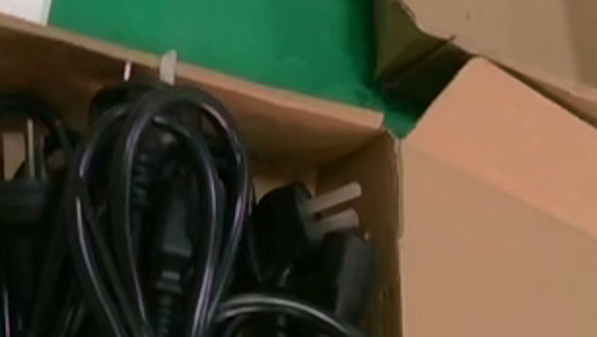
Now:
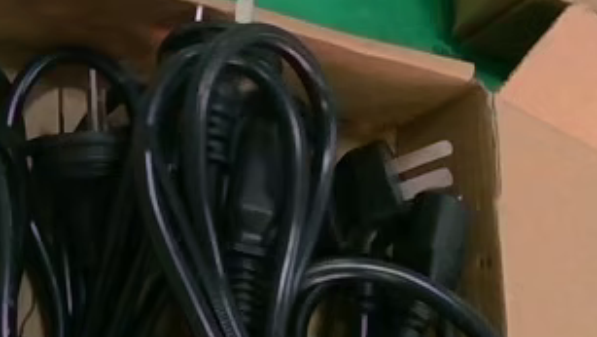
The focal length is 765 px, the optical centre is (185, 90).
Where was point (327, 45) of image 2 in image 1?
[247, 97]
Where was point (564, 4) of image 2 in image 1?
[468, 56]
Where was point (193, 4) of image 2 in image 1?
[123, 61]
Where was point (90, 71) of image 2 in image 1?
[28, 120]
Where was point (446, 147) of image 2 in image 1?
[356, 189]
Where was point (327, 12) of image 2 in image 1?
[257, 59]
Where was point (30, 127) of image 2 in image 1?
out of view
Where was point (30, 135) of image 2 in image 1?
out of view
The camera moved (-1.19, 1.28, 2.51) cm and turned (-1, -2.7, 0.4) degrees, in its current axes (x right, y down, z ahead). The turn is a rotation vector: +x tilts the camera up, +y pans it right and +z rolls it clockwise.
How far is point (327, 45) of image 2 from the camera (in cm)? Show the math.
In image 1: (247, 97)
Lens distortion: small
Corrected for the turn = (247, 97) rotated by (1, 2.7, -0.4) degrees = (283, 83)
Disparity in x = 283 - 327 = -44 px
Pixels from centre = 283 - 185 = 98 px
Depth = (focal length · move right - pixels from centre · move ahead) / disparity = (765 · (-1.19) - 98 · 2.51) / (-44) = (-910.35 - 245.98) / (-44) = -1156.33 / (-44) = 26.3 cm
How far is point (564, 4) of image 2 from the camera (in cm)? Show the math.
In image 1: (468, 56)
Lens distortion: small
Corrected for the turn = (468, 56) rotated by (1, 2.7, -0.4) degrees = (510, 40)
Disparity in x = 510 - 564 = -54 px
Pixels from centre = 510 - 185 = 325 px
Depth = (focal length · move right - pixels from centre · move ahead) / disparity = (765 · (-1.19) - 325 · 2.51) / (-54) = (-910.35 - 815.75) / (-54) = -1726.1 / (-54) = 32.0 cm
